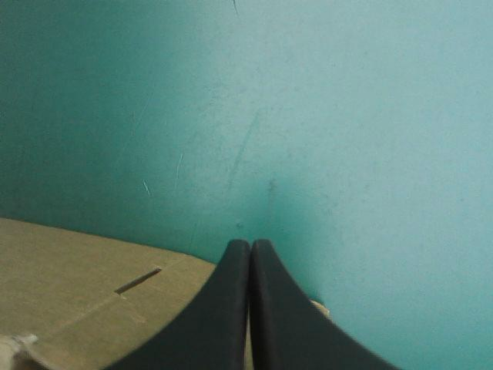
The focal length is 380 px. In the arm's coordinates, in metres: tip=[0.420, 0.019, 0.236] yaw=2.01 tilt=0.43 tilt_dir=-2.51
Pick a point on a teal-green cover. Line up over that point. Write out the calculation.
Teal-green cover: pixel (347, 116)
Where the gripper would land: (264, 225)
Offset right in the image ≈ 0.058 m
Offset up in the image ≈ 0.081 m
Image right, in the arm's axes = (cos(yaw), sin(yaw)) = (cos(2.01), sin(2.01)) = (-0.425, 0.905)
Image up, in the arm's axes = (-sin(yaw), cos(yaw)) = (-0.905, -0.425)
Move = offset right × image right + offset up × image up = 0.058 × (-0.425, 0.905) + 0.081 × (-0.905, -0.425) = (-0.098, 0.018) m
New position = tip + move = (0.420, 0.019) + (-0.098, 0.018) = (0.322, 0.037) m
Distance to move = √((-0.098)² + 0.018²) = 0.100 m
Lined up already (within 0.02 m)? 0.100 ≥ 0.02, so no
